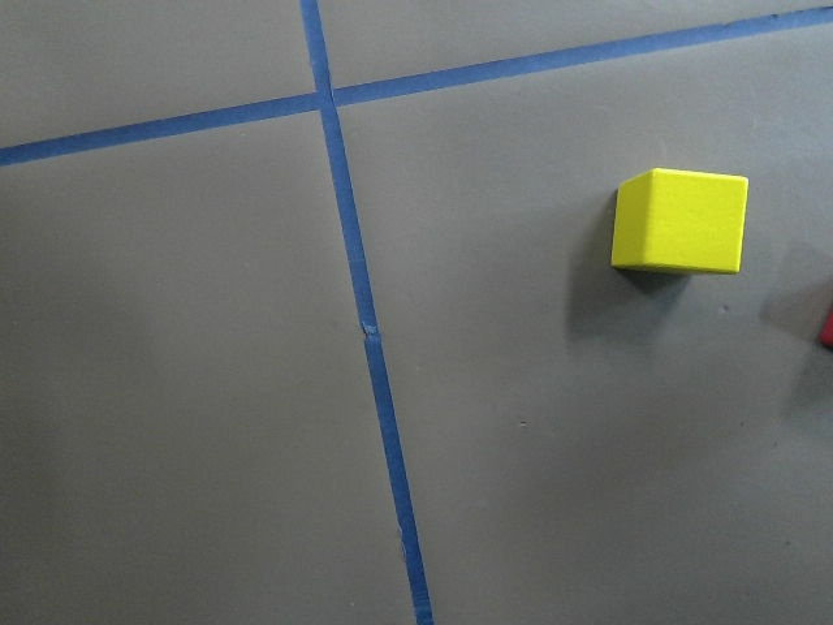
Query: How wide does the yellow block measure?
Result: 0.064 m.
